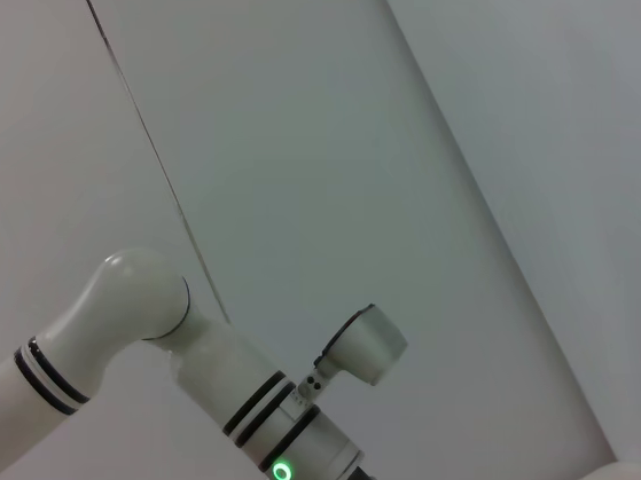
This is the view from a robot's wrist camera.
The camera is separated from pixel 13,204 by 88.6 centimeters.
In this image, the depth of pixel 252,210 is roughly 95.9 centimeters.
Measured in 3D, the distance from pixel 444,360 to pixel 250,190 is 36.0 centimeters.
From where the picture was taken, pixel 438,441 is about 94.6 centimeters away.
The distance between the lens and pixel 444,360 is 97.1 centimeters.
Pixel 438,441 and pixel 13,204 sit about 63.5 centimeters from each other.
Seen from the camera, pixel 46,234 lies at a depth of 88.8 centimeters.
